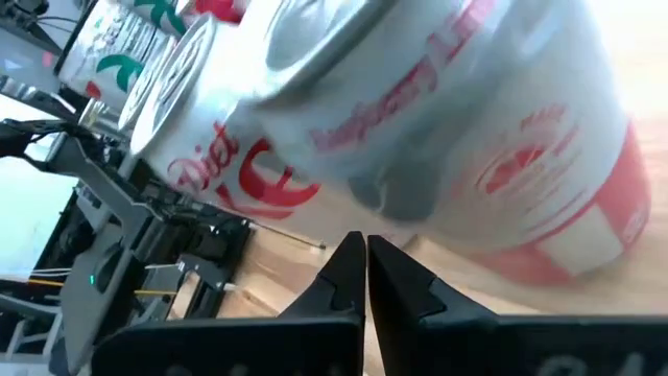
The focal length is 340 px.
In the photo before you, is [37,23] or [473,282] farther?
[37,23]

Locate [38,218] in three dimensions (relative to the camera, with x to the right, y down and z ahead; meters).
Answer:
(-2.149, 0.212, 2.385)

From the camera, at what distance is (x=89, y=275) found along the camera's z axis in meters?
1.02

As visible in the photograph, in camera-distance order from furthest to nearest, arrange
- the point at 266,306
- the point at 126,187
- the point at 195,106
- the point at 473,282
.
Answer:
the point at 126,187, the point at 266,306, the point at 473,282, the point at 195,106

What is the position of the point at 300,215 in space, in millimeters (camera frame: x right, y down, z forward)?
(-15, 10, 131)

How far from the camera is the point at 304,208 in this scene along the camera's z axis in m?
0.13

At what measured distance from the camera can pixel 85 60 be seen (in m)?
0.18

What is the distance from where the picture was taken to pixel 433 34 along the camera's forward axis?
0.07m

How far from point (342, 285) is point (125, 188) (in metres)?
0.57

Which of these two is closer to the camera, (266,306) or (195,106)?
(195,106)

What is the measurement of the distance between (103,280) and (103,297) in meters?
0.04

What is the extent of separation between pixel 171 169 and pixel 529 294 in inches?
10.34

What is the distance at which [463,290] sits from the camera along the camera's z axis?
0.29 meters

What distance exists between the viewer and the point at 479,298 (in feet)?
0.93

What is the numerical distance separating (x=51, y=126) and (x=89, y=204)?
464 mm

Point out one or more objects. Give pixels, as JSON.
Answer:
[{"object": "white-and-red canned beverage", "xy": [491, 136]}]

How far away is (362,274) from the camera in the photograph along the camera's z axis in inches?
2.99

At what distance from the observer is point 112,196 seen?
53.0 cm
